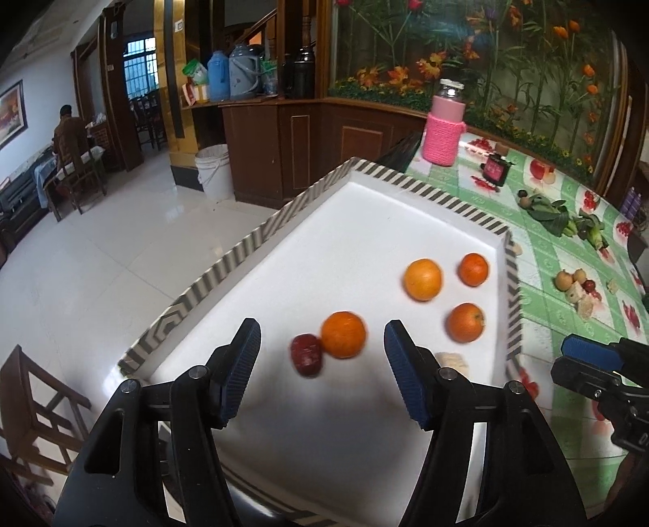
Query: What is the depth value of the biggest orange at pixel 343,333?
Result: Approximately 14.9 cm.
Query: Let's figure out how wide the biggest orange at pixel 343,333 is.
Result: roughly 2.9 cm
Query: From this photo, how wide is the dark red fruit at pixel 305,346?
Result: 1.9 cm wide.
